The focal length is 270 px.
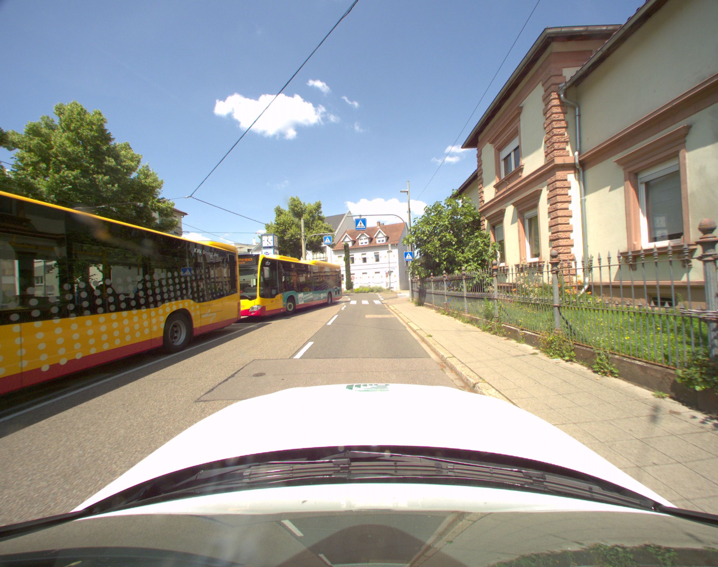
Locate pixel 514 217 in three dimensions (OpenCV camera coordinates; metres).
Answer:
(6.30, -2.66, 11.25)

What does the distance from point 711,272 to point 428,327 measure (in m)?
6.11

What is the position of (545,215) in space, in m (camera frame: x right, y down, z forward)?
(6.30, -2.27, 9.36)

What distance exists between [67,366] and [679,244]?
7.97 metres

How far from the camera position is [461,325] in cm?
792

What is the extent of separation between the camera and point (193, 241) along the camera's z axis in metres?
7.24

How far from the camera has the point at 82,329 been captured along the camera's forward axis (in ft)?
14.1

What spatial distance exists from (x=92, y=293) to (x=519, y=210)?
13.9 metres

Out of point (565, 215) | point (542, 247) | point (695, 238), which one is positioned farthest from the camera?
point (542, 247)

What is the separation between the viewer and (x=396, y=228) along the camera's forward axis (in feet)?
173

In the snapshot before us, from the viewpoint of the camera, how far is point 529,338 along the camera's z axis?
5151 mm

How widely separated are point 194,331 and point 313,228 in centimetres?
2405

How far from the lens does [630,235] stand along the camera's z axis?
720 centimetres

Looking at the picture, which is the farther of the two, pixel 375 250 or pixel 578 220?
pixel 375 250

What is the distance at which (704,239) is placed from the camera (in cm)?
246

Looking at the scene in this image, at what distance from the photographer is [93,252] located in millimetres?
6480

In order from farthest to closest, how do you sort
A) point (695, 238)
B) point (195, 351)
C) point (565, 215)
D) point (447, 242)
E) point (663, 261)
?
point (447, 242) > point (565, 215) > point (195, 351) > point (663, 261) > point (695, 238)

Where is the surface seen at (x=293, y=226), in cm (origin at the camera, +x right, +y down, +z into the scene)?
(-733, -567, 2800)

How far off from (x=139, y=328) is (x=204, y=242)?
3.49m

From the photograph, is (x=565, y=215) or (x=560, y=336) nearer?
(x=560, y=336)

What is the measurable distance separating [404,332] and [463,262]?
6.73 meters

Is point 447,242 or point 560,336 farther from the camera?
point 447,242

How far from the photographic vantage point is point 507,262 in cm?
1194
